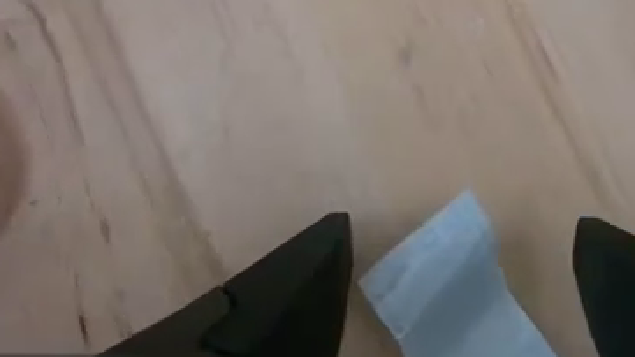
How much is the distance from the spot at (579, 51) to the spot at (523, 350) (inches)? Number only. 2.5
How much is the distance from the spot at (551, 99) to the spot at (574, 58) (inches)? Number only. 0.4
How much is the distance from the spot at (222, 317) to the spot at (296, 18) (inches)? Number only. 2.3
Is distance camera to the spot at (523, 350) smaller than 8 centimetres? Nope.
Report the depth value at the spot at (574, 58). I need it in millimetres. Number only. 113
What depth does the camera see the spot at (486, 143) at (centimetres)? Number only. 10.8
